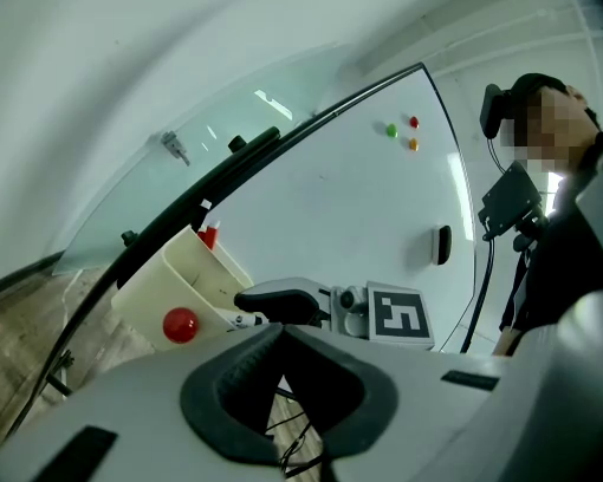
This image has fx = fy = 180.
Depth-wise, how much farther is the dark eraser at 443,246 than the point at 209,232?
9.4 inches

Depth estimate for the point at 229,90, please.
24.2 inches

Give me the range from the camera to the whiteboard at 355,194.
11.7 inches

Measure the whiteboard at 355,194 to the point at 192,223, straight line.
10.0 inches

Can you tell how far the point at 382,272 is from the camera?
14.4 inches

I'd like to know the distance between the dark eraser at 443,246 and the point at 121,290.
24.3 inches

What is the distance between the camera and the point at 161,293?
4.8 inches

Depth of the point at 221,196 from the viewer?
8.4 inches

